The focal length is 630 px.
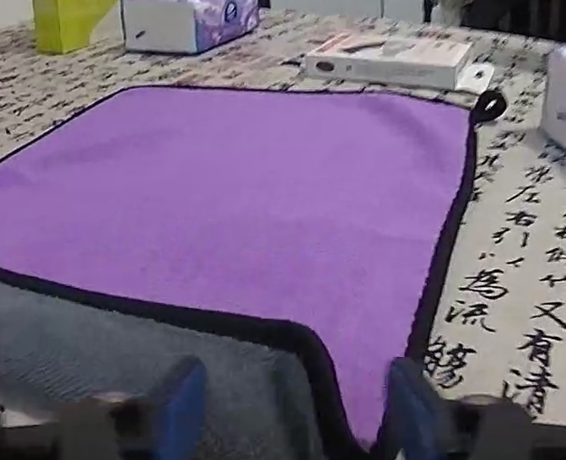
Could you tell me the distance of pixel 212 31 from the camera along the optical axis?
637 millimetres

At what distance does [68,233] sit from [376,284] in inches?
6.10

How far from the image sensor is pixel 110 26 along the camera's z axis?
737 millimetres

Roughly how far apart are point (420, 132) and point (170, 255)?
0.627 feet

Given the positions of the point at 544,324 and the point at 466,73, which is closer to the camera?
the point at 544,324

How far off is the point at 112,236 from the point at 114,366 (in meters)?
0.117

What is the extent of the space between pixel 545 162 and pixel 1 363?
32.4 cm

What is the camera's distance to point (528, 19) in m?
1.318

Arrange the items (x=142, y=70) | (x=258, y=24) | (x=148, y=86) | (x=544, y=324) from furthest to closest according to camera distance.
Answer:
(x=258, y=24), (x=142, y=70), (x=148, y=86), (x=544, y=324)

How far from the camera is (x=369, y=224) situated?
29.8 cm

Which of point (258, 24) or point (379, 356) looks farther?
point (258, 24)

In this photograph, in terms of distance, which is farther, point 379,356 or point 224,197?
point 224,197

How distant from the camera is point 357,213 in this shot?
308mm

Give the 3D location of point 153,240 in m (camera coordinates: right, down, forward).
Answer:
(-0.062, 0.005, 0.295)

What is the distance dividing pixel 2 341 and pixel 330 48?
0.422 meters

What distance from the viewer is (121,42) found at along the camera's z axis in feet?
2.377

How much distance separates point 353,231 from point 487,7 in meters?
1.249

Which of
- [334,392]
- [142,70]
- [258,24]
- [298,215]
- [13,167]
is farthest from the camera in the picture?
[258,24]

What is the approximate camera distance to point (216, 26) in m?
0.639

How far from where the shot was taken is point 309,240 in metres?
0.289

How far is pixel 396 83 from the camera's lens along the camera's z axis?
517mm

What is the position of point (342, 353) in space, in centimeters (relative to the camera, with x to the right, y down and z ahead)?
(2.1, 4.4, 22.2)

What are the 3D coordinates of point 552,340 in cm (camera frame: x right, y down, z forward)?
(10.4, 4.3, 22.3)
